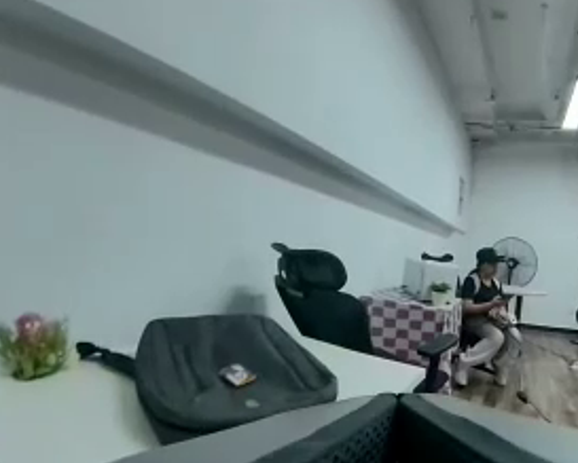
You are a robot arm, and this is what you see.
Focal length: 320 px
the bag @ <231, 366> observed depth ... 0.61m
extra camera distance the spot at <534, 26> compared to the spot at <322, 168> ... 0.39m
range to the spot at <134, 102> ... 0.93m
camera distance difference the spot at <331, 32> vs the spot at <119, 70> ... 0.50m
